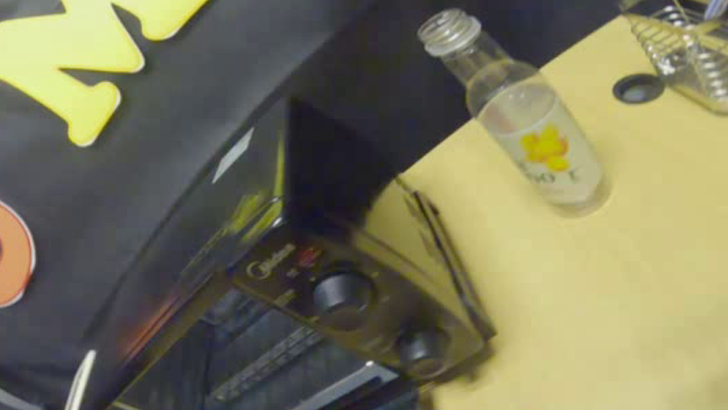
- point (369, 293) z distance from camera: 0.222 m
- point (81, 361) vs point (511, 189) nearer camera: point (511, 189)
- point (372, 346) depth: 0.254 m
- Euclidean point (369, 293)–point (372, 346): 0.055 m
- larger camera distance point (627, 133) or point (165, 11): point (165, 11)
